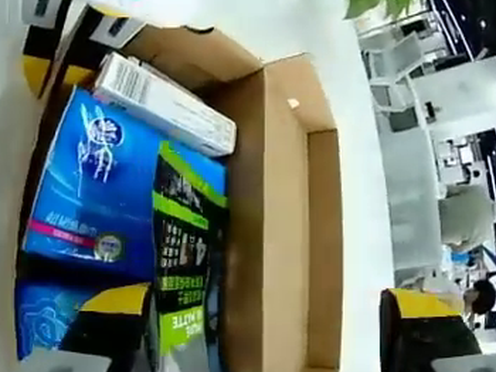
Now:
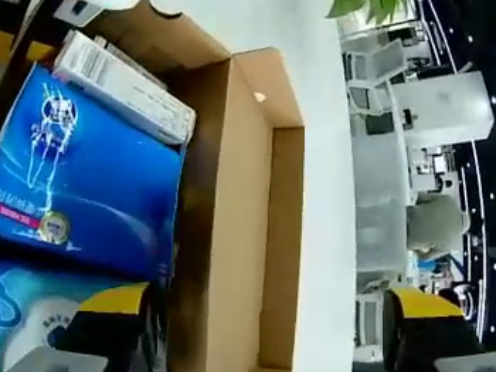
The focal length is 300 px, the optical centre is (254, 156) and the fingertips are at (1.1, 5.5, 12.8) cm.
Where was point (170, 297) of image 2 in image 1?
[227, 305]
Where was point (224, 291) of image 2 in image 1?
[275, 296]
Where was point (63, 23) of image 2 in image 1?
[99, 45]
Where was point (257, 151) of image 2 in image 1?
[295, 157]
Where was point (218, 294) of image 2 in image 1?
[270, 300]
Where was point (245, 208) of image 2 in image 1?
[289, 213]
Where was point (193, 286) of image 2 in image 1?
[240, 293]
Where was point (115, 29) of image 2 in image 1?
[149, 48]
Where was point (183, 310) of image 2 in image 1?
[238, 317]
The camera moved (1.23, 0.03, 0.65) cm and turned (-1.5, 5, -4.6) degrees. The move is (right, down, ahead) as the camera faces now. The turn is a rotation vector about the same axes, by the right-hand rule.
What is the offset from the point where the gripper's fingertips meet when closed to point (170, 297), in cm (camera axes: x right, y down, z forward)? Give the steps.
Match in image 1: (227, 305)
Lens distortion: too large to triangulate
Estimated depth ≈ 19.0 cm
Right of the camera ≈ -5.9 cm
Down from the camera ≈ 10.0 cm
Offset = (right, down, depth) - fingertips = (-5.9, 10.0, 19.0) - (1.1, 5.5, 12.8) = (-7.0, 4.5, 6.2) cm
Between the fingers? no
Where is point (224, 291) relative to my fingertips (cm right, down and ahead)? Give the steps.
Match in image 1: (275, 296)
Lens distortion: too large to triangulate
Estimated depth ≈ 20.8 cm
Right of the camera ≈ -2.3 cm
Down from the camera ≈ 10.1 cm
Offset = (right, down, depth) - fingertips = (-2.3, 10.1, 20.8) - (1.1, 5.5, 12.8) = (-3.4, 4.6, 8.0) cm
Between the fingers? no
